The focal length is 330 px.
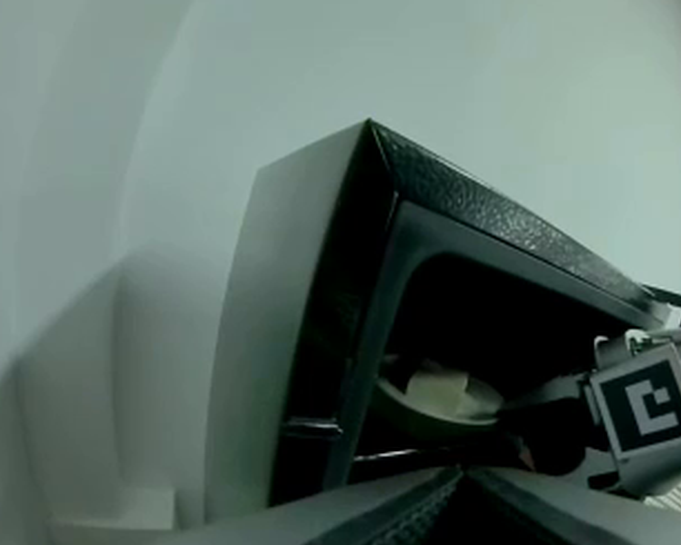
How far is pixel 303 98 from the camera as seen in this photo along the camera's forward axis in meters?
0.565

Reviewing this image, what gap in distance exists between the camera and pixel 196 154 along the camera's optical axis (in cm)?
53.7

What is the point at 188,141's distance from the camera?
0.528m

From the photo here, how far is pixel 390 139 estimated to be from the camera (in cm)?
12.0

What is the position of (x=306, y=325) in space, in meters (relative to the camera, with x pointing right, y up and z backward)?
(-0.013, -0.019, -0.128)

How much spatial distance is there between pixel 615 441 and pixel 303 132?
0.598m

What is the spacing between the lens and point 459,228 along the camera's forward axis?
0.451ft

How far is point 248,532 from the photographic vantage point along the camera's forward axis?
0.225 feet

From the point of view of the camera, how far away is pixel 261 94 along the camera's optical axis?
543mm

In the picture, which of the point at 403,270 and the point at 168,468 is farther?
the point at 168,468

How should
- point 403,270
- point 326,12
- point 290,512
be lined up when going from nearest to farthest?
1. point 290,512
2. point 403,270
3. point 326,12

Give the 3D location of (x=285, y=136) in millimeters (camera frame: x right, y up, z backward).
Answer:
(-97, 223, -571)

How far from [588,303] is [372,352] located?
16.6 cm

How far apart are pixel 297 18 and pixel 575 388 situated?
2.181 feet

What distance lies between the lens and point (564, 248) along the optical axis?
167mm

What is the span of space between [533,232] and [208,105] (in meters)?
0.536

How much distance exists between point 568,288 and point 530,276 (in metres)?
0.042

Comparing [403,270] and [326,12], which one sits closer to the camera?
[403,270]

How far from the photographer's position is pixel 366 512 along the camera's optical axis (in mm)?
74

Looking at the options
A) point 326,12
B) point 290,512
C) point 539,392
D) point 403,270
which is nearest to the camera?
point 290,512

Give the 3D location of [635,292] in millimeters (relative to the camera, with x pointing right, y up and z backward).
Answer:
(252, -13, -216)

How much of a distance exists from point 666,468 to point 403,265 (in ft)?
0.572

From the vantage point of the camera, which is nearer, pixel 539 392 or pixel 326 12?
pixel 539 392
